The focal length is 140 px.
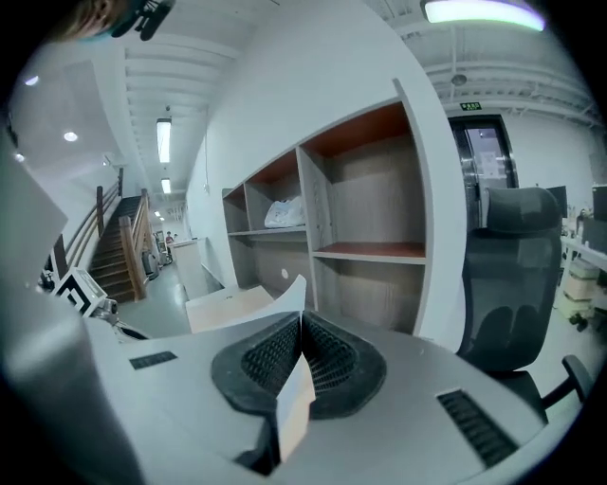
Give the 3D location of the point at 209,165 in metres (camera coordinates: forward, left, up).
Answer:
(1.348, 1.064, 0.875)

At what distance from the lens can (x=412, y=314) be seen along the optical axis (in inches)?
12.44

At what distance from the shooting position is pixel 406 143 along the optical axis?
9.87 inches

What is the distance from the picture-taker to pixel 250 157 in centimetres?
71.6

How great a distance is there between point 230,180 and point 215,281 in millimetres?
1776

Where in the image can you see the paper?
(285,307)

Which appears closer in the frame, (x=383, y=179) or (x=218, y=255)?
(x=383, y=179)

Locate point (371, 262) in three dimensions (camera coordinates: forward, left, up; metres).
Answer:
(0.385, -0.199, -0.062)

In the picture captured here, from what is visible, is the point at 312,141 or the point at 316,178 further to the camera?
the point at 316,178

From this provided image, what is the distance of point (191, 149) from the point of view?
2100mm

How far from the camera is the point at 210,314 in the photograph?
426 mm

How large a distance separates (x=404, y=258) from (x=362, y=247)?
0.12 metres

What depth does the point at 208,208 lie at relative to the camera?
5.246ft

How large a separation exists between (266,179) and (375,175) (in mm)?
408

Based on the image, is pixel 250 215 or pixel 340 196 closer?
pixel 340 196

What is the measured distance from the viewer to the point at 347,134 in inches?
10.67

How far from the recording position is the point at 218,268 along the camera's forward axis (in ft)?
5.75

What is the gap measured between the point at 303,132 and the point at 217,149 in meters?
1.14
